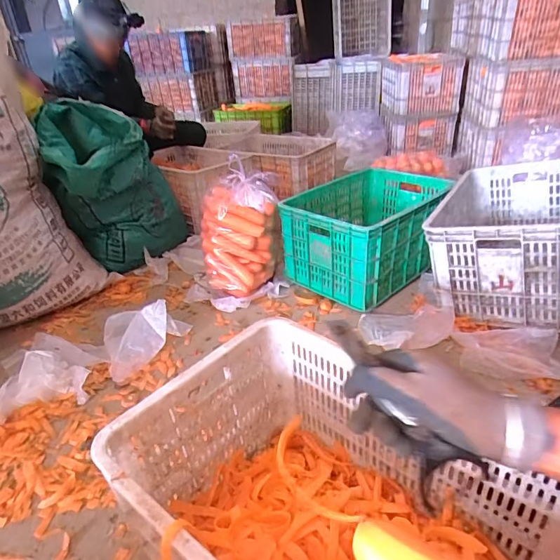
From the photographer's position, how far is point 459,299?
1.07 m

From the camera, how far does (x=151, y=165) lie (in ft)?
4.78

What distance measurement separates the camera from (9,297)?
1.20 m

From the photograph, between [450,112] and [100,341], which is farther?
[450,112]

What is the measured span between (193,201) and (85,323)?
2.145 ft

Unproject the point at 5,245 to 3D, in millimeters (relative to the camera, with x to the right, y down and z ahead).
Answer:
(-746, -93, 1146)

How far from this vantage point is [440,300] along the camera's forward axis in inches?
43.51

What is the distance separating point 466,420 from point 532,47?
6.200 ft

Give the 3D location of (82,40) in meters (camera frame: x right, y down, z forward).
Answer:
(-0.793, -0.961, 1.689)

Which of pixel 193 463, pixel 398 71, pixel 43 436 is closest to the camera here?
pixel 193 463

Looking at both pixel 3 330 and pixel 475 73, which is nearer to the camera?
pixel 3 330

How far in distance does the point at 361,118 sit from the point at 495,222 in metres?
1.47

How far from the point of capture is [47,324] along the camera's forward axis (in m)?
1.26

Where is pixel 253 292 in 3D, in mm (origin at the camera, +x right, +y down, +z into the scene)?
(-81, 38, 1296)

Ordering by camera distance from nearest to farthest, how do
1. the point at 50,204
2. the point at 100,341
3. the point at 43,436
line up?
the point at 43,436 → the point at 100,341 → the point at 50,204

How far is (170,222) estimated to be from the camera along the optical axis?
1.55m

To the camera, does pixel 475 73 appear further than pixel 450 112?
No

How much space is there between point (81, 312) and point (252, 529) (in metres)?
0.94

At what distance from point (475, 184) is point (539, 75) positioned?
794 millimetres

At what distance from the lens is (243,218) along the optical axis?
1.22 meters

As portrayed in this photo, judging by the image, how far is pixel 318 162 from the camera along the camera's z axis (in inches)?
74.87

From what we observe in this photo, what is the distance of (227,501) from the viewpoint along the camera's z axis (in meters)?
0.70

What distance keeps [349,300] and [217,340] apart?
15.16 inches
